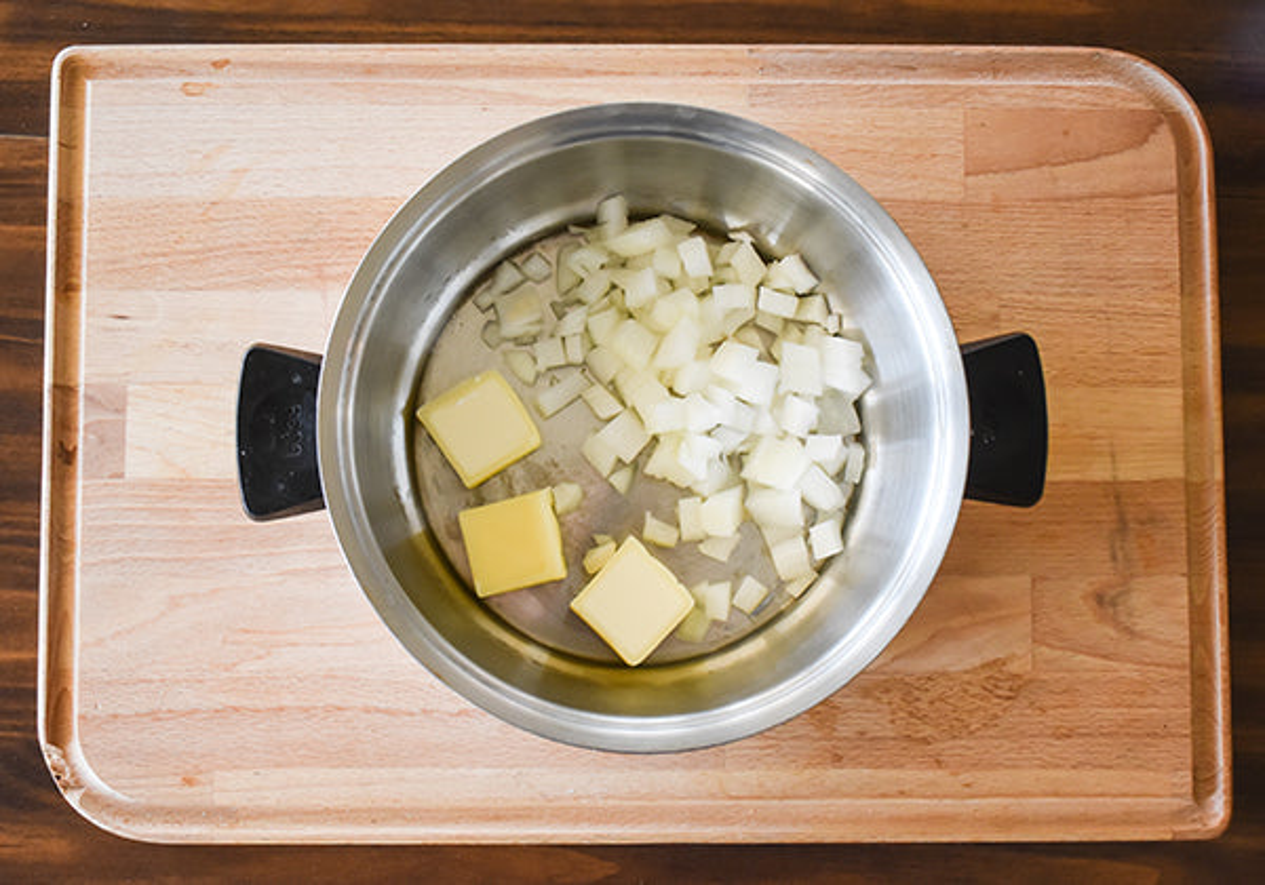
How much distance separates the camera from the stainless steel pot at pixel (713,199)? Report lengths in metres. Around 0.501 metres.
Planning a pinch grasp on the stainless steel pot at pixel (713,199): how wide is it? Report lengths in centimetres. Best guess: 27.5 centimetres.
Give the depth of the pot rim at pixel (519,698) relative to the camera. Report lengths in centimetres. Its depth is about 44.3 centimetres.
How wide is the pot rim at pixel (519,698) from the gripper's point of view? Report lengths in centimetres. roughly 21.2 centimetres
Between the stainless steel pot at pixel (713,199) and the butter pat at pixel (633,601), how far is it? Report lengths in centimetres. About 15.0 centimetres apart.
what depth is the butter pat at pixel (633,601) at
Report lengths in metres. Estimated at 0.483 metres.
